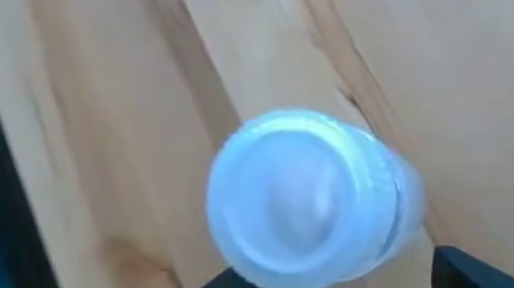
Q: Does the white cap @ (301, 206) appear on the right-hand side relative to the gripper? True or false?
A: False.
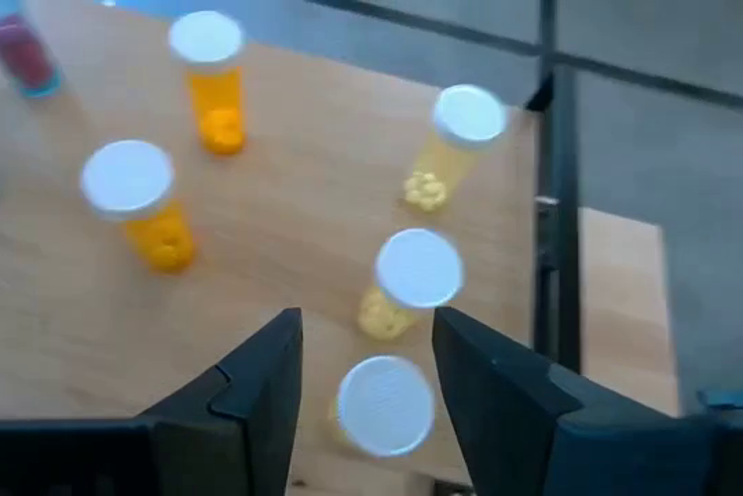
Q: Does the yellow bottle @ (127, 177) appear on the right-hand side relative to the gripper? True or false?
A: False.
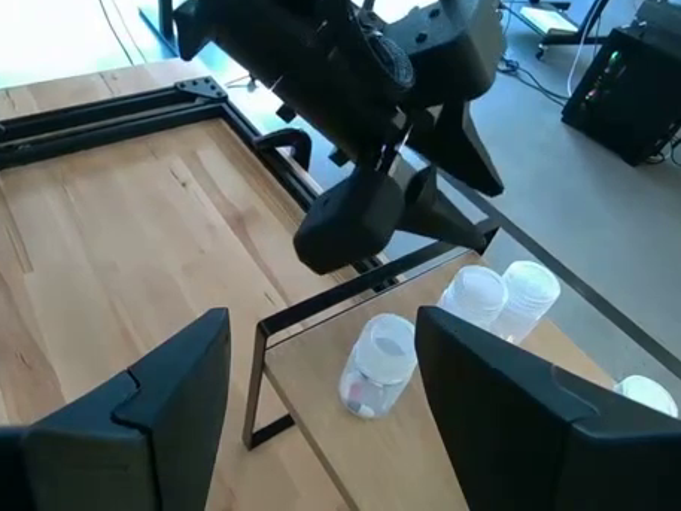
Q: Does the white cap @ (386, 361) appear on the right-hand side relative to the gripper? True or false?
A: True.
